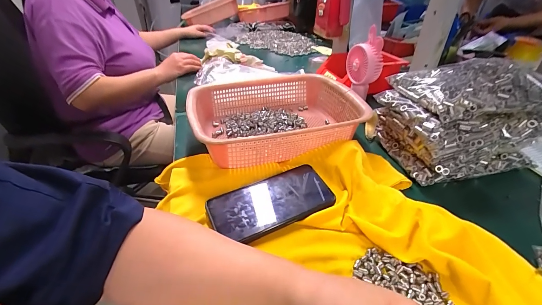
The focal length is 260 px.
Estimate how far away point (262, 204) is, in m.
0.34
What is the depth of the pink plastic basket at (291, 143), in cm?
47.1
